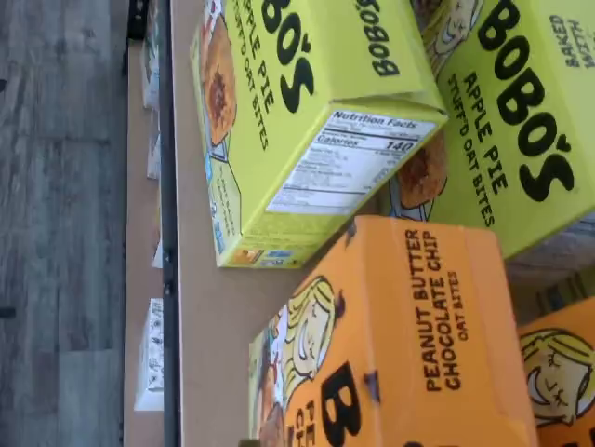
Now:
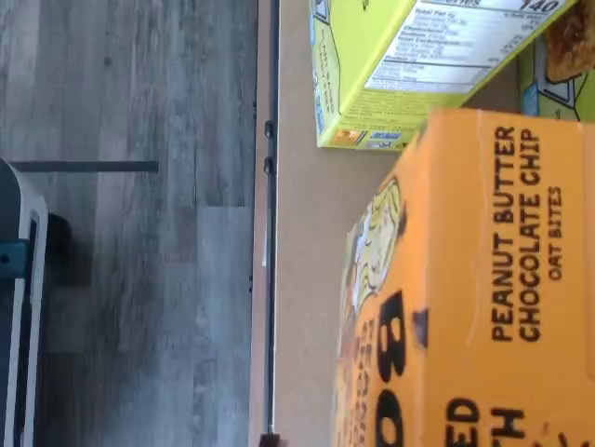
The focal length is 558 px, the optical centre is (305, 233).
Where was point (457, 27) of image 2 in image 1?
[341, 162]
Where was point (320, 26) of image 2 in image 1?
[217, 164]
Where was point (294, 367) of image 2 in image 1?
out of view
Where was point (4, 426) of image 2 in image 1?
out of view
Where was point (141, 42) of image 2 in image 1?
[1, 186]
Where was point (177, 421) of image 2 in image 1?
out of view
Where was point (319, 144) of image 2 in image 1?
[219, 264]
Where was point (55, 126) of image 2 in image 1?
out of view
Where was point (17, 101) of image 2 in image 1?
out of view
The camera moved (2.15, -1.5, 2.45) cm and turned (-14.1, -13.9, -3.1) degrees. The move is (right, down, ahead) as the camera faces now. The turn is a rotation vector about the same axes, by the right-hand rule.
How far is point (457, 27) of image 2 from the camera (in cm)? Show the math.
Same point in image 1: (341, 162)
Lens distortion: small
Corrected for the turn = (341, 162) rotated by (14.1, 13.9, 3.1) degrees = (498, 13)
Disparity in x = 498 − 457 = 41 px
Pixels from centre = 498 − 305 = 193 px
Depth = (focal length × move right − pixels from centre × move ahead) / disparity = (558 × 2.15 − 193 × 2.45) / 41 = (1199.7 − 472.85) / 41 = 726.85 / 41 = 17.7 cm
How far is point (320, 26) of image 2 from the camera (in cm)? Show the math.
Same point in image 1: (217, 164)
Lens distortion: small
Corrected for the turn = (217, 164) rotated by (14.1, 13.9, 3.1) degrees = (361, 16)
Disparity in x = 361 − 320 = 41 px
Pixels from centre = 361 − 305 = 56 px
Depth = (focal length × move right − pixels from centre × move ahead) / disparity = (558 × 2.15 − 56 × 2.45) / 41 = (1199.7 − 137.2) / 41 = 1062.5 / 41 = 25.9 cm
